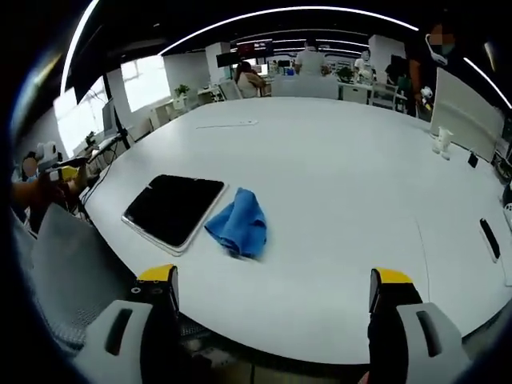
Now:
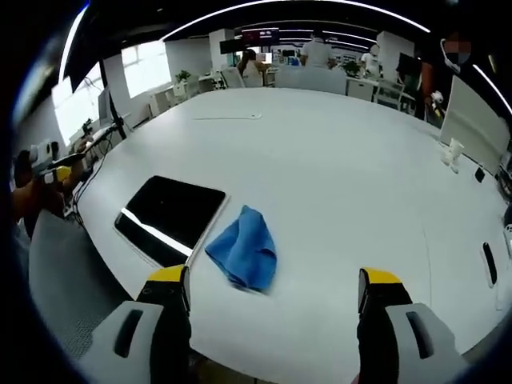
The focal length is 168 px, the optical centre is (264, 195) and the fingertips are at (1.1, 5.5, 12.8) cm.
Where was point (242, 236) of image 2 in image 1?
[236, 210]
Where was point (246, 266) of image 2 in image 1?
[240, 233]
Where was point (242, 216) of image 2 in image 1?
[237, 196]
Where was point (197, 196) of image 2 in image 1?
[198, 187]
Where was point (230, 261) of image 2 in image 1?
[226, 229]
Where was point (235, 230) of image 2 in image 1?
[231, 208]
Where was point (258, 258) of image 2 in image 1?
[250, 228]
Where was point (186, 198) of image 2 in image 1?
[188, 190]
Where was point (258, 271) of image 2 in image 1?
[250, 239]
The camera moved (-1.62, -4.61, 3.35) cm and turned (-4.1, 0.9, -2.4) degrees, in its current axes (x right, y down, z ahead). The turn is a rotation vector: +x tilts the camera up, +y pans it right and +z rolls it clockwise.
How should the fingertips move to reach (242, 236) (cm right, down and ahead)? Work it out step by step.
Same point in image 1: (236, 210)
Lens distortion: small
Without the rotation = (236, 210) rotated by (4.1, -0.9, 2.4) degrees = (233, 197)
Parallax in y = 197 - 236 = -39 px
Pixels from centre = 197 - 195 = 2 px
Depth = (focal length * move down - pixels from centre * move ahead) / parallax = (168 * (-4.61) - 2 * 3.35) / (-39) = (-774.48 - 6.7) / (-39) = -781.18 / (-39) = 20.0 cm
Right of the camera = (x - centre x) * depth / focal length = (242 - 264) * 20.0 / 168 = -2.6 cm
Down from the camera = (y - centre y) * depth / focal length = (236 - 195) * 20.0 / 168 = 4.9 cm
From the fingertips = (right, down, depth) - fingertips = (-2.6, 4.9, 20.0) - (1.1, 5.5, 12.8) = (-3.7, -0.6, 7.2) cm
Between the fingers? no
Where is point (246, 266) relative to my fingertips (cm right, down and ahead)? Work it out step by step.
Same point in image 1: (240, 233)
Lens distortion: too large to triangulate
Depth ~ 17.2 cm
Right of the camera ~ -2.0 cm
Down from the camera ~ 7.9 cm
From the fingertips = (right, down, depth) - fingertips = (-2.0, 7.9, 17.2) - (1.1, 5.5, 12.8) = (-3.1, 2.4, 4.4) cm
Between the fingers? no
